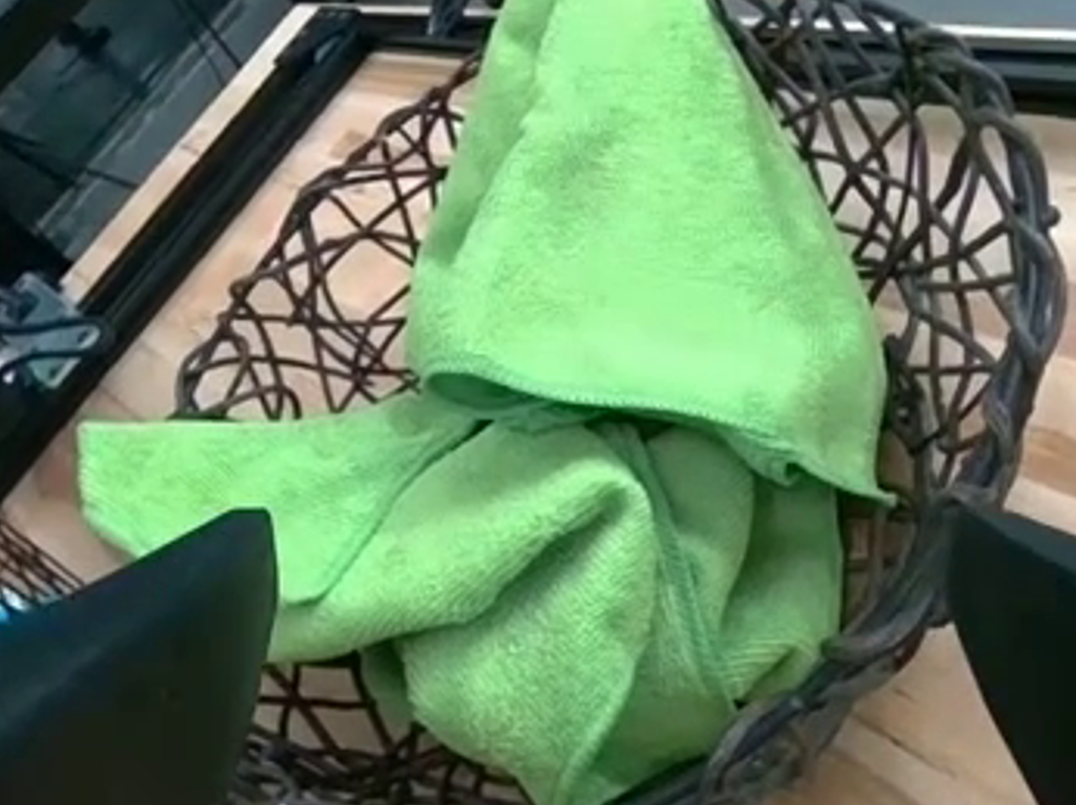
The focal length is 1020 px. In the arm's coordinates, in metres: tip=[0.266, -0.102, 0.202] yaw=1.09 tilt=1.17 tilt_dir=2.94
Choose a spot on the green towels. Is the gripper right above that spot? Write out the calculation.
Green towels: pixel (601, 349)
Spot straight below the gripper: below the picture
Error right in the picture ≈ -0.054 m
Error up in the picture ≈ 0.138 m
Picture right, in the arm's axes = (cos(yaw), sin(yaw)) = (cos(1.09), sin(1.09)) = (0.462, 0.887)
Picture up, in the arm's axes = (-sin(yaw), cos(yaw)) = (-0.887, 0.462)
Move = error right × picture right + error up × picture up = -0.054 × (0.462, 0.887) + 0.138 × (-0.887, 0.462) = (-0.147, 0.016) m
Target = tip + move = (0.266, -0.102) + (-0.147, 0.016) = (0.119, -0.086) m
Distance to move = √((-0.147)² + 0.016²) = 0.148 m
Lined up (within 0.02 m)? 0.148 ≥ 0.02, so no
